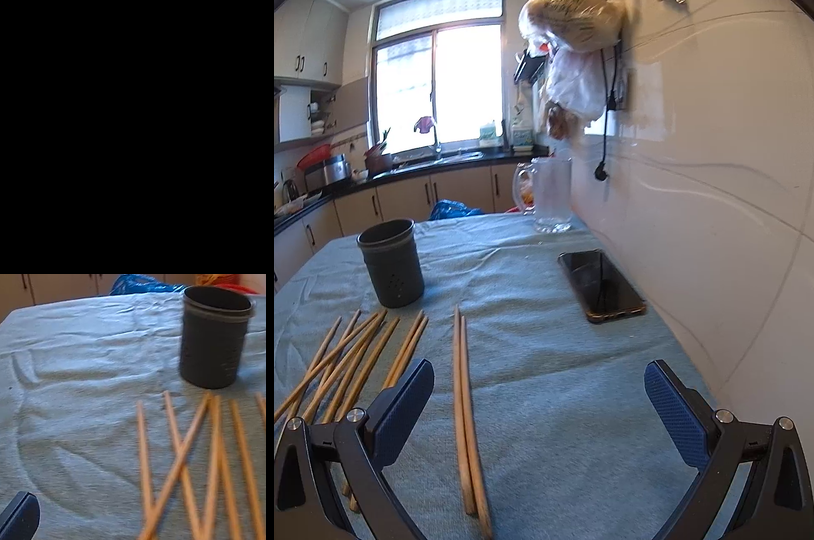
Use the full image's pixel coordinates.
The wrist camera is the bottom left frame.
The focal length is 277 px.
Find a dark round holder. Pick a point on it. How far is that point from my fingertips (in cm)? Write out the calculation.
Where the fingertips would meet: at (157, 486), depth: about 13.1 cm
Dark round holder: at (214, 342), depth: about 27.6 cm
Forward = object depth - fingertip depth = 27.6 - 13.1 = 14.5 cm
Right of the fingertips: about 5.9 cm
Down from the fingertips: about -10.9 cm
Total distance = sqrt(forward^2 + right^2 + down^2) = sqrt(14.5^2 + 5.9^2 + (-10.9)^2) = 19.1 cm
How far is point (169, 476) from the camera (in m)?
0.220
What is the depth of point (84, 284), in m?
1.332
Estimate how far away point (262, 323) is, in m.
0.459
